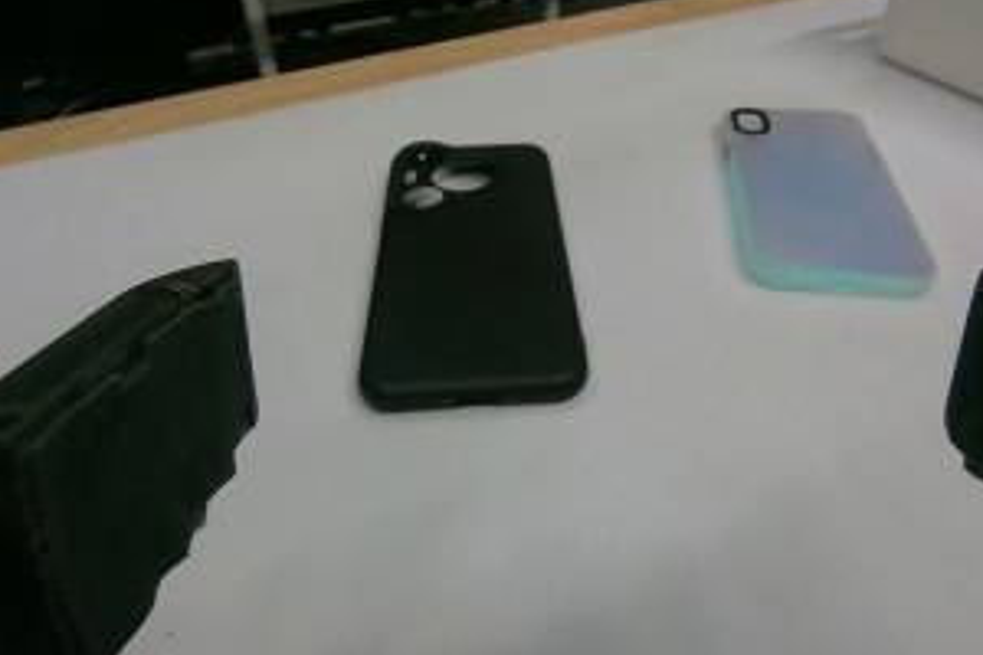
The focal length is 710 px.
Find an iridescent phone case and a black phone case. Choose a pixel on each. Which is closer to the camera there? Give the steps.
Iridescent phone case: at (830, 240), depth ≈ 30.1 cm
Black phone case: at (473, 332), depth ≈ 25.3 cm
Compare the depths: 25.3 < 30.1
Closer to the camera: black phone case
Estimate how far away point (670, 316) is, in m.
0.27
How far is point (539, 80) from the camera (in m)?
0.44
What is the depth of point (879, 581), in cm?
19.1
